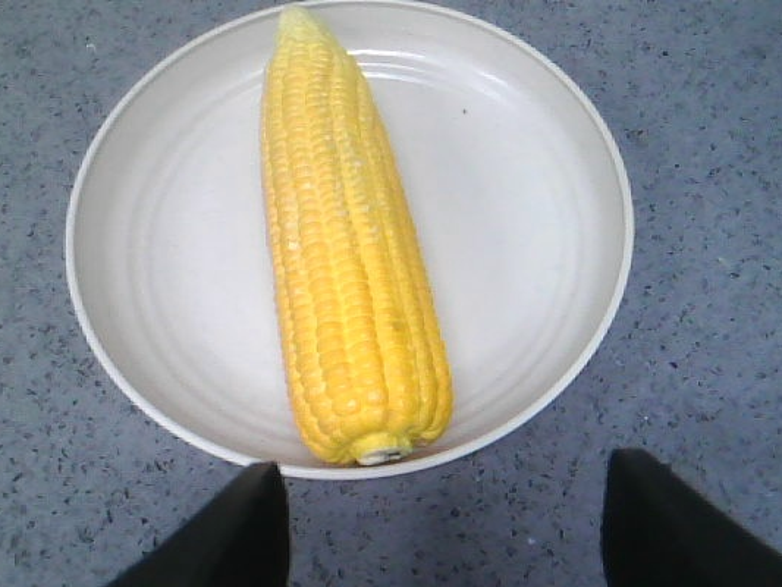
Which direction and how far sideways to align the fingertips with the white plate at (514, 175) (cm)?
Right 3.0cm.
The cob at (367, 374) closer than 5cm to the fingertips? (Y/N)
N.
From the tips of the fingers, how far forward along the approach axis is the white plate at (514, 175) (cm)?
18.3cm.
